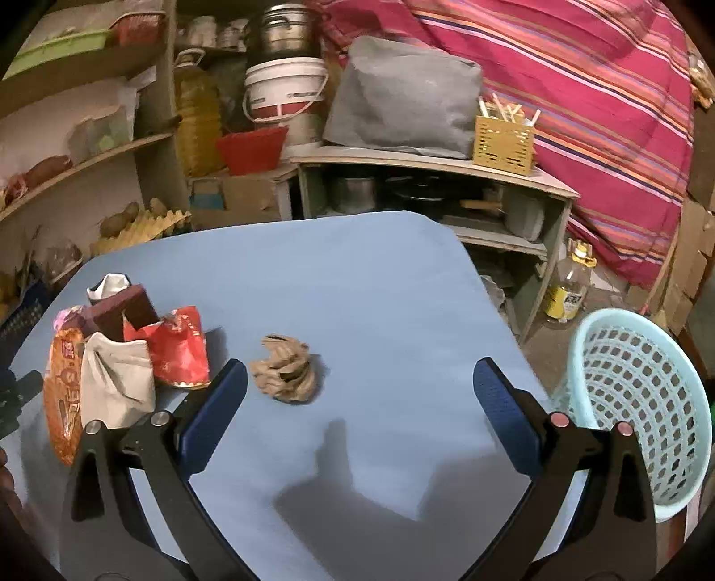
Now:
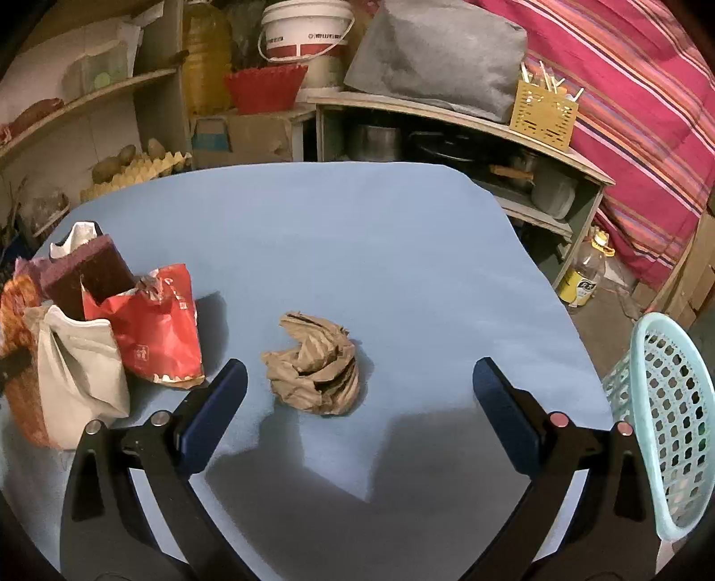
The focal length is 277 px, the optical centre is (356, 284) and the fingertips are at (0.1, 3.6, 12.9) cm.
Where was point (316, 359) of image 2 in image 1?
[281, 359]
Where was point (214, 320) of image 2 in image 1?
[217, 346]
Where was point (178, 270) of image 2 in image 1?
[190, 309]
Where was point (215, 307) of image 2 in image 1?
[218, 338]
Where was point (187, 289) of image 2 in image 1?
[198, 322]
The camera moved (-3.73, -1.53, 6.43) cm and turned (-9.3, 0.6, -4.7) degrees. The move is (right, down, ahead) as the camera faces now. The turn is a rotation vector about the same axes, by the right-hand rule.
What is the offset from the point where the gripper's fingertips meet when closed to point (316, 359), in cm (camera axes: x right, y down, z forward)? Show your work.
Same point in image 1: (281, 359)
Lens distortion: small
With the camera's turn undone = (281, 359) rotated by (9.3, -0.6, 4.7) degrees = (276, 306)
Disparity in y = 306 - 359 = -53 px
Pixels from centre = 306 - 284 = 22 px
Depth = (focal length × move down - pixels from centre × move ahead) / disparity = (277 × (-1.53) - 22 × 6.43) / (-53) = (-423.81 - 141.46) / (-53) = -565.27 / (-53) = 10.7 cm
Right of the camera = (x - centre x) × depth / focal length = (316 - 356) × 10.7 / 277 = -1.5 cm
Down from the camera = (y - centre y) × depth / focal length = (359 - 284) × 10.7 / 277 = 2.9 cm
From the fingertips = (right, down, depth) - fingertips = (-1.5, 2.9, 10.7) - (0.1, 3.6, 12.9) = (-1.6, -0.7, -2.2) cm
Is that point where the fingertips would close? maybe
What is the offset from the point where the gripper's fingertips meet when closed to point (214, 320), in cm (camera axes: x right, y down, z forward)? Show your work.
Same point in image 1: (217, 346)
Lens distortion: too large to triangulate
Depth ≈ 16.6 cm
Right of the camera ≈ -9.5 cm
Down from the camera ≈ 2.4 cm
From the fingertips = (right, down, depth) - fingertips = (-9.5, 2.4, 16.6) - (0.1, 3.6, 12.9) = (-9.6, -1.2, 3.7) cm
Is that point where the fingertips would close? no
